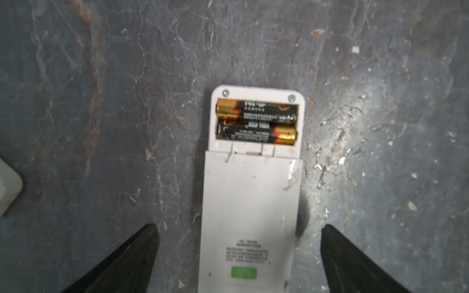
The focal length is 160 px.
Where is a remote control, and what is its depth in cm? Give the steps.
Location: (251, 203)
Endpoints: (203, 188), (300, 194)
Size in pixels = √((300 - 203)² + (194 - 188)²) = 97 px
Physical size ≈ 5.5 cm
Depth = focal length · physical size / size in pixels = 160 · 5.5 / 97 = 9.1 cm
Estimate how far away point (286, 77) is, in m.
0.10
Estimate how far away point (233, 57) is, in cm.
10.2
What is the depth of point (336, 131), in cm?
10.4
